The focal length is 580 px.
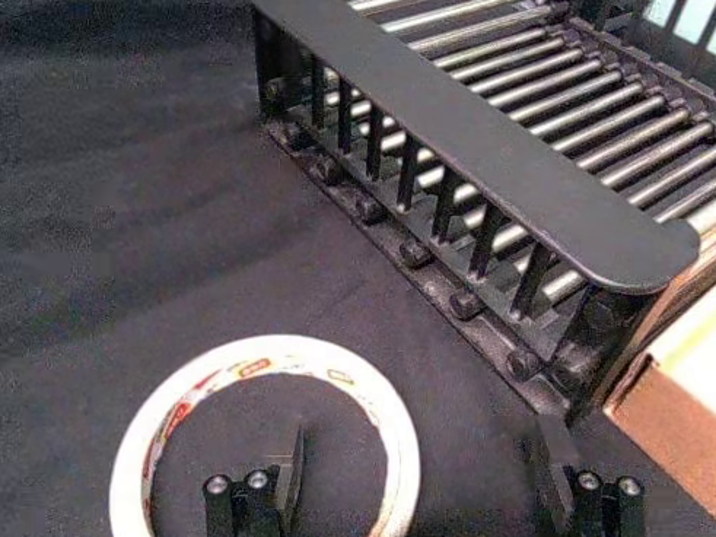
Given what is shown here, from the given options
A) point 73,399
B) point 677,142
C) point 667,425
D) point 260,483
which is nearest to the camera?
point 260,483

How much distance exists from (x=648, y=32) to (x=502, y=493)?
388 mm

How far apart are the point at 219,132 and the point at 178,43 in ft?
0.339

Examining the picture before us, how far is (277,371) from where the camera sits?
0.692 feet

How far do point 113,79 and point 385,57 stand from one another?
0.690 ft

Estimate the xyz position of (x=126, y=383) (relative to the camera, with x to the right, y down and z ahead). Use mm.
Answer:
(-80, 40, 205)

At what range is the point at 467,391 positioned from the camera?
20.7 cm

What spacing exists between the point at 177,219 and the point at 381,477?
14.6cm

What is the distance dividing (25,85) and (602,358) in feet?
1.086

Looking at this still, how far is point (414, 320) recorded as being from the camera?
228 millimetres

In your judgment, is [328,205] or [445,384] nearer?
[445,384]

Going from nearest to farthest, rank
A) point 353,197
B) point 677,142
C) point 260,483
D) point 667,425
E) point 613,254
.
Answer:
point 613,254
point 260,483
point 667,425
point 353,197
point 677,142

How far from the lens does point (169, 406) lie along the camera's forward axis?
19.2 cm

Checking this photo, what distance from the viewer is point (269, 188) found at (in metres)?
0.277

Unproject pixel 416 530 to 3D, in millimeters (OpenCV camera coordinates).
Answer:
(18, 80, 174)

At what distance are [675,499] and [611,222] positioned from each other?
0.343 feet

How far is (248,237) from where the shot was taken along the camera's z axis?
256 mm

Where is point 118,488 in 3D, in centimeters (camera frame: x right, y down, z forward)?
(-6.9, 6.3, 17.1)

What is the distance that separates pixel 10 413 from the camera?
197 mm

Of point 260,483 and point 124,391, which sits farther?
point 124,391

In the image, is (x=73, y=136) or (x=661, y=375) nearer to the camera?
(x=661, y=375)

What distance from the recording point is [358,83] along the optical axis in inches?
7.18

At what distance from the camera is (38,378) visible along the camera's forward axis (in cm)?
20.6
